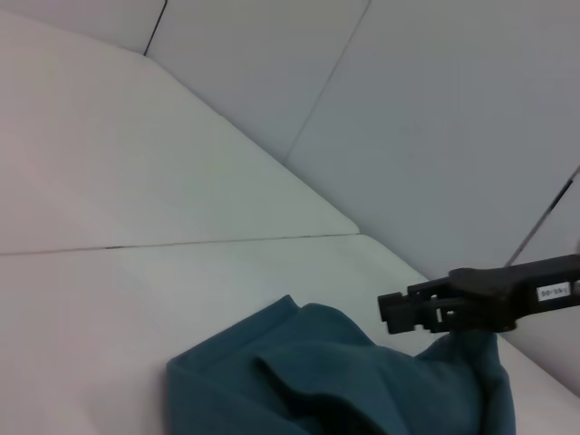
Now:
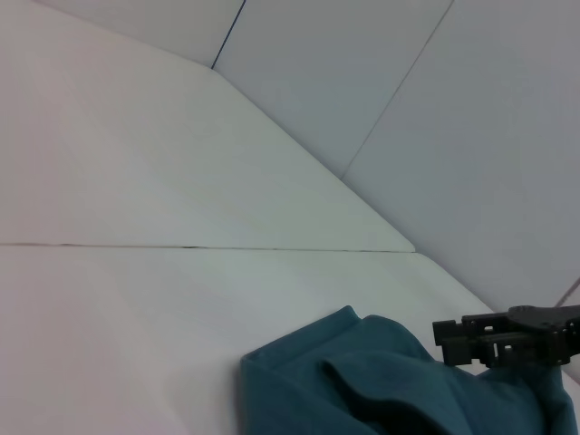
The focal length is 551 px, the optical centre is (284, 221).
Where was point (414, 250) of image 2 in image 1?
[358, 231]
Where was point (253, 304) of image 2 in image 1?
[184, 303]
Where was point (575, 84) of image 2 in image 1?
[504, 58]
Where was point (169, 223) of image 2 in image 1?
[90, 224]
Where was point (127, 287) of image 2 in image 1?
[40, 298]
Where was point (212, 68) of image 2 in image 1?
[144, 54]
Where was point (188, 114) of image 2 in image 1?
[116, 105]
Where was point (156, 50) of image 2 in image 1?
[81, 38]
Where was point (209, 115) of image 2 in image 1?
[140, 105]
